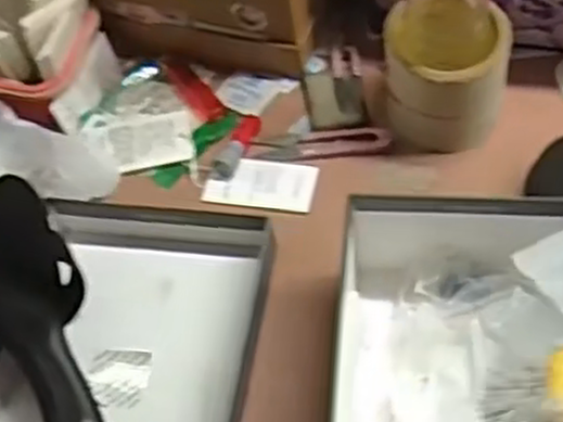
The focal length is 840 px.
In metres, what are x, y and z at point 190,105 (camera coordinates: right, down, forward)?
(-0.068, -0.080, 0.672)

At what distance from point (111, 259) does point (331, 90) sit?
216 mm

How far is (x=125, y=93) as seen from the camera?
698 mm

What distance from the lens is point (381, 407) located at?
0.515 metres

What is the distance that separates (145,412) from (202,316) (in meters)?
0.074

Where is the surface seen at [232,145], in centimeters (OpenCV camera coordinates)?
(-3.5, -4.8, 64.6)

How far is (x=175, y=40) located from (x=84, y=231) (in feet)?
0.572

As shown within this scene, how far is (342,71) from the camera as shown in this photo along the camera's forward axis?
678 mm

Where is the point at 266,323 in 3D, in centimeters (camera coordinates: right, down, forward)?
(-1.0, 7.6, 56.5)

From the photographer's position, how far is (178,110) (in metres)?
0.673

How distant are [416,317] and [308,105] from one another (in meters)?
0.205

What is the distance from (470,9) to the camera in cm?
55.8

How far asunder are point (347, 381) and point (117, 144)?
0.948 ft

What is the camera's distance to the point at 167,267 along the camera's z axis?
0.594 m

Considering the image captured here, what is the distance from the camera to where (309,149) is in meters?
0.640

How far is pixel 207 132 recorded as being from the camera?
65.6 centimetres

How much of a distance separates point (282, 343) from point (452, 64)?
225mm

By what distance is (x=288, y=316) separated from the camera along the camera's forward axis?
0.568 meters
